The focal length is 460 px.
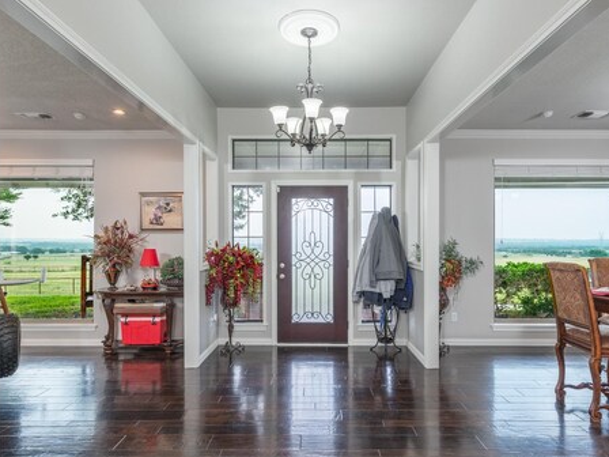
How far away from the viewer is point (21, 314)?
20.4 feet

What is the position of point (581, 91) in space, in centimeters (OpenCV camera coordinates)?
(265, -130, 445)

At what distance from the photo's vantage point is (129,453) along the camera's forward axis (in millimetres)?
2802

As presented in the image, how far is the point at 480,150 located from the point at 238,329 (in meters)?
3.82

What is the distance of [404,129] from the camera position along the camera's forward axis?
577cm

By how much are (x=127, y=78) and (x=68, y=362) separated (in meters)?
3.46

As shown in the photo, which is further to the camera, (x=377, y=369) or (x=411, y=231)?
(x=411, y=231)

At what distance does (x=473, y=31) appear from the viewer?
3.30m

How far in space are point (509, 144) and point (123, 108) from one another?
4.63 metres

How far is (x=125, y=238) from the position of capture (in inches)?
226

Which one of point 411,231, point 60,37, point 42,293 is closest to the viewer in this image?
point 60,37

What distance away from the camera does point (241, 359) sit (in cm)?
505

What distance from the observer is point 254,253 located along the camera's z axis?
221 inches

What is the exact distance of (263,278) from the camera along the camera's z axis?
5801 mm

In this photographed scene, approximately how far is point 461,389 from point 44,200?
5.61 metres

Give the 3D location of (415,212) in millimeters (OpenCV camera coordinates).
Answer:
(1266, -174, 5282)

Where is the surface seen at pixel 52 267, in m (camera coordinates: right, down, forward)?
(-3.44, 0.54, 6.40)

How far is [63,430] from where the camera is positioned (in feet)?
10.4

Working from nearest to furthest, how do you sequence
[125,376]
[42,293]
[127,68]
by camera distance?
[127,68] < [125,376] < [42,293]

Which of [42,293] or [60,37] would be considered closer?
[60,37]

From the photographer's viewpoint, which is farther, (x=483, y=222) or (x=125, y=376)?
(x=483, y=222)

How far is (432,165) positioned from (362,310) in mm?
2047

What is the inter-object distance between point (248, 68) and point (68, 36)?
7.58 ft
